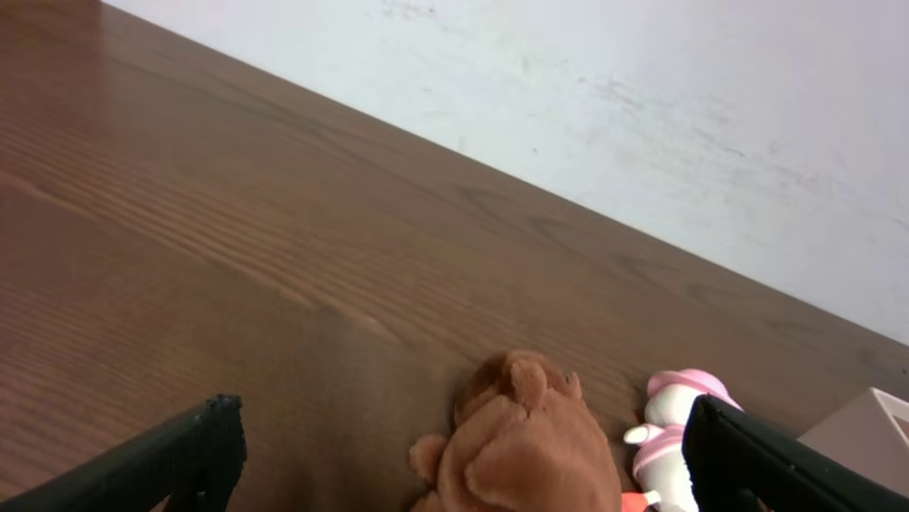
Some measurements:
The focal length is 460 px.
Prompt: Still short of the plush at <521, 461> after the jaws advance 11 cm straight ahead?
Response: No.

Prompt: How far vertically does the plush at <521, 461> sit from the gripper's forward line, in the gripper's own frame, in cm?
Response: 7.9 cm down.

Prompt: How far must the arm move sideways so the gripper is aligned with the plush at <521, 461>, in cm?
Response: 2.6 cm to the right.

